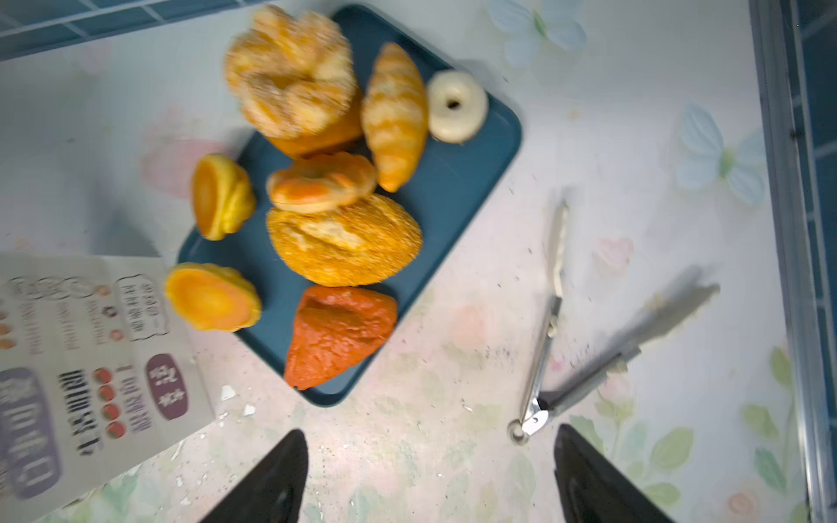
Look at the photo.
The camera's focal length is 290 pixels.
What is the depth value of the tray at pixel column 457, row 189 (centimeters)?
33.5
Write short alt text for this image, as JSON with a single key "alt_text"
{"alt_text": "Overhead view of a dark blue tray of assorted breads and pastries on a floral surface, with open metal tongs to the right and a printed card at the left"}
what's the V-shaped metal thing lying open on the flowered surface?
It looks like a small pair of metal tongs.
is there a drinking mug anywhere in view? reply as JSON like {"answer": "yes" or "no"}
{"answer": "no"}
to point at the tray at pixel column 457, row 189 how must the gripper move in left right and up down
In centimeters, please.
right: 4.0; up: 1.7
